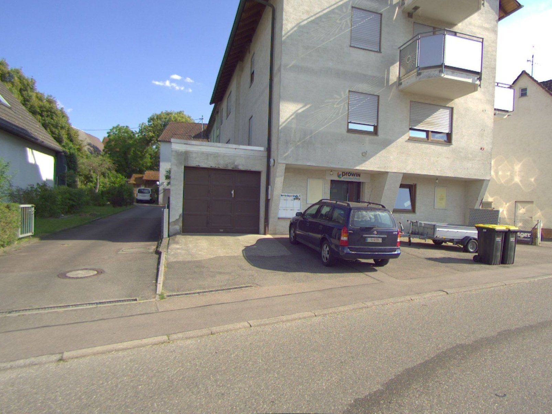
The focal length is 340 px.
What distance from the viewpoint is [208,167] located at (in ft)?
38.0

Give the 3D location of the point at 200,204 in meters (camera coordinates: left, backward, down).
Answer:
(2.52, -11.53, -0.10)

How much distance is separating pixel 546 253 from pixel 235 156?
1181cm

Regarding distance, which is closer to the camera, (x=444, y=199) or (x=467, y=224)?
(x=467, y=224)

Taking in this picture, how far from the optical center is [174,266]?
719cm

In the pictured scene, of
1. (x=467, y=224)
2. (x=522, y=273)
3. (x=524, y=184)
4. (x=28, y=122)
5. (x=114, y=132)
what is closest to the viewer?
(x=522, y=273)

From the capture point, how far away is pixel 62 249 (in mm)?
8608

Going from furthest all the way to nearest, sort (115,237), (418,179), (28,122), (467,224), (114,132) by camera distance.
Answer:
(114,132) > (28,122) > (418,179) > (467,224) > (115,237)

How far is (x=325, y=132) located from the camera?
11.3 metres

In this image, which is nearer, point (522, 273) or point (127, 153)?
point (522, 273)

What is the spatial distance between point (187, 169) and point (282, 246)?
4.19m

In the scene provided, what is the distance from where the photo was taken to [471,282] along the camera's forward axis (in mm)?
6823

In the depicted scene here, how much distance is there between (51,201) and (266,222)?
39.5 ft

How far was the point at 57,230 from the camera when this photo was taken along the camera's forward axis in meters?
12.5

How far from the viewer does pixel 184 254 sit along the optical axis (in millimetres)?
8127

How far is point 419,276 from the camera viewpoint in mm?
7181

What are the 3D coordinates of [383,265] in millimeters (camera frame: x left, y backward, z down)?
(-2638, -8175, 1366)

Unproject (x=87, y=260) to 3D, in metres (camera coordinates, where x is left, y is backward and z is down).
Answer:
(3.97, -7.38, 1.10)

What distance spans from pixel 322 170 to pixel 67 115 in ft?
115

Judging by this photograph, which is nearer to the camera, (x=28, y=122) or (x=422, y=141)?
(x=422, y=141)

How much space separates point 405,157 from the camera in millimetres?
12198

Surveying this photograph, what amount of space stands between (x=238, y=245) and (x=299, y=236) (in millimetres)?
1734

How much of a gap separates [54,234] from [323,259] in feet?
29.7
